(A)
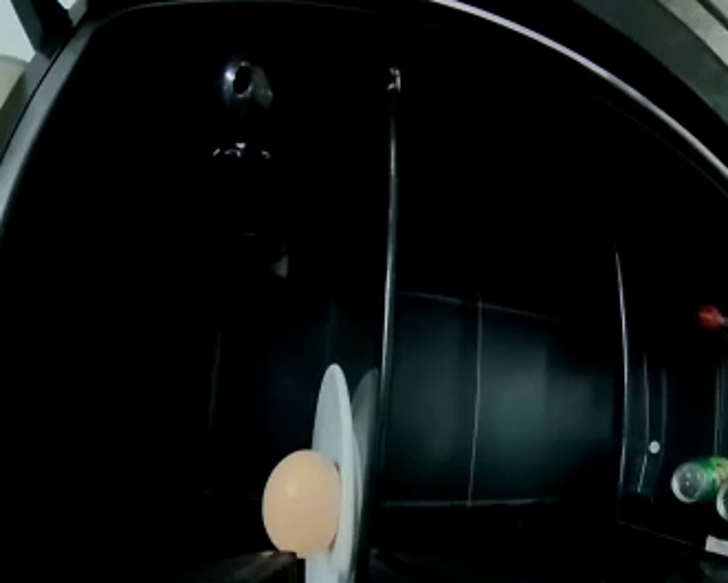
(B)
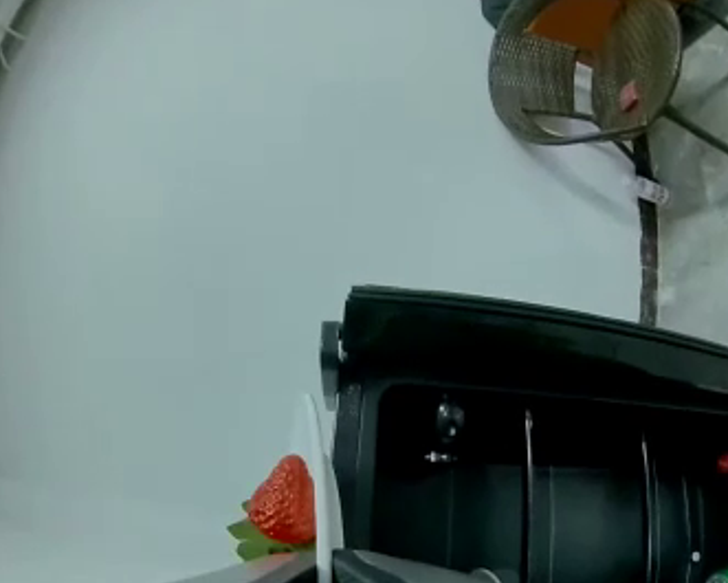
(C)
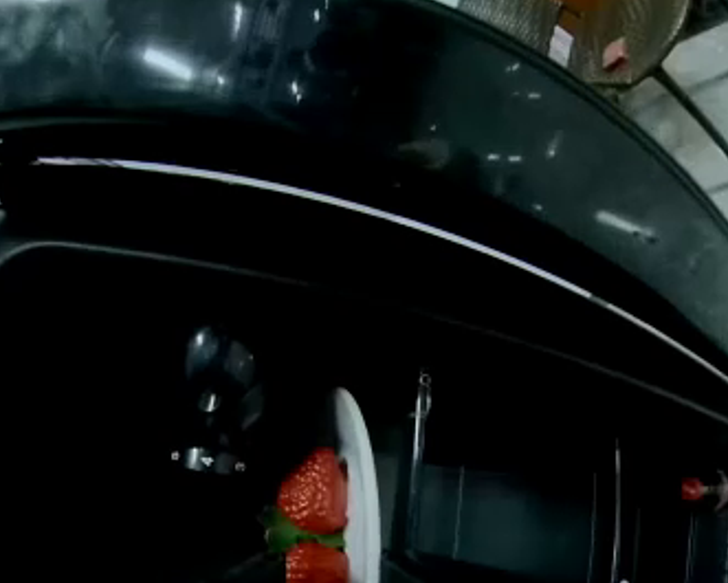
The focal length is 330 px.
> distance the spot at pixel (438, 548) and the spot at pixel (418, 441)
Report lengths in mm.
338
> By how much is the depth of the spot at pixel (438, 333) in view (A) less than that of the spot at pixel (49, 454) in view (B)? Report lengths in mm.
317
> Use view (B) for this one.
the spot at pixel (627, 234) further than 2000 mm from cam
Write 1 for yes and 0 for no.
0
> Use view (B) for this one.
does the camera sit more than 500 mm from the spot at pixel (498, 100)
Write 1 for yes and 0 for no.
1
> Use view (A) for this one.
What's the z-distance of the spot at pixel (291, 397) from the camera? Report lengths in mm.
364
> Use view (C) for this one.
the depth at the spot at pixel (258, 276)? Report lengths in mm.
88
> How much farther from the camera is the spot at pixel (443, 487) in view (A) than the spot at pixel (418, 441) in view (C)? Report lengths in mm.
260
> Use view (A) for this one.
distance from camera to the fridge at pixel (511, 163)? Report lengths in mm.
233
